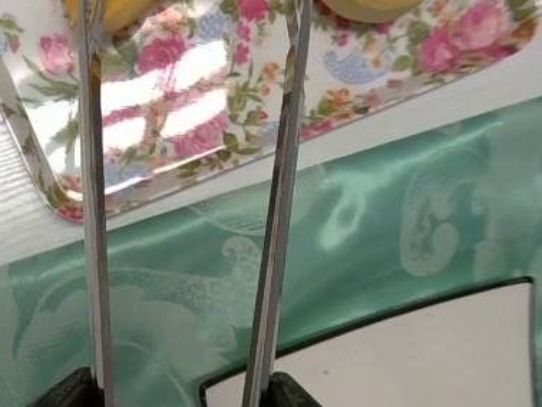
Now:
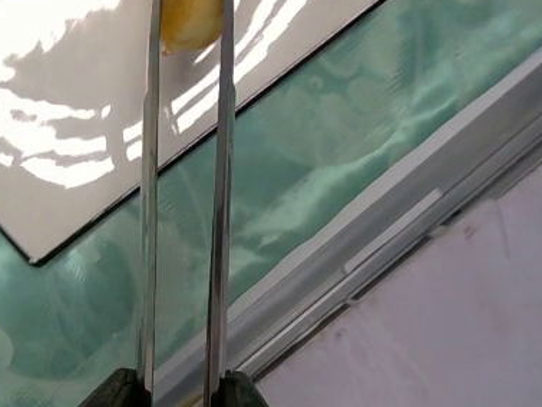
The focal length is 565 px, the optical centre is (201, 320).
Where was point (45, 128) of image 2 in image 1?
out of view
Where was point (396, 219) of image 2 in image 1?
out of view
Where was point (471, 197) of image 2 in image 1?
out of view
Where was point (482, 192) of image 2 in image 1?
out of view
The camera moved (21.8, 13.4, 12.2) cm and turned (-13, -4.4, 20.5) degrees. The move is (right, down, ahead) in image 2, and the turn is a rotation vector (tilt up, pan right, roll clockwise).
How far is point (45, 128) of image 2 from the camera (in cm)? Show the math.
In image 1: out of view, so can't triangulate
Depth by eye ≈ 24.9 cm
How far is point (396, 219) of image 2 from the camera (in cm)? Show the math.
In image 1: out of view, so can't triangulate
Depth by eye ≈ 32.4 cm
